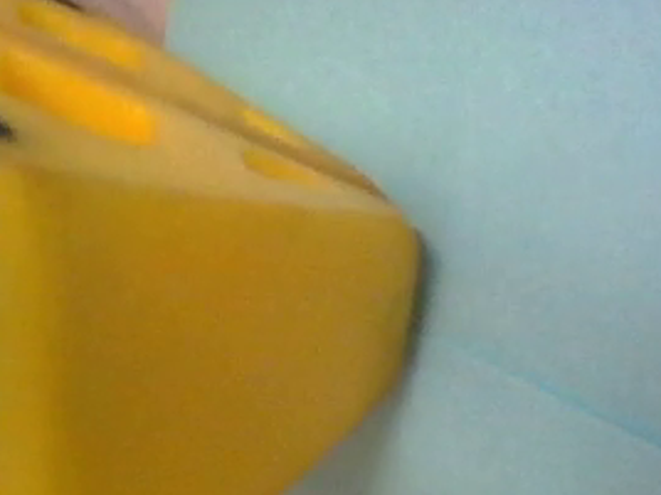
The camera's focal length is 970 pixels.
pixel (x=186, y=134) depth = 62mm
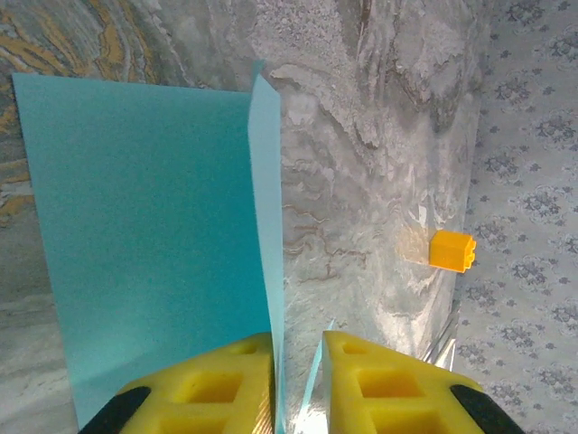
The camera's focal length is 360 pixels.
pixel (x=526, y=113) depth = 529mm
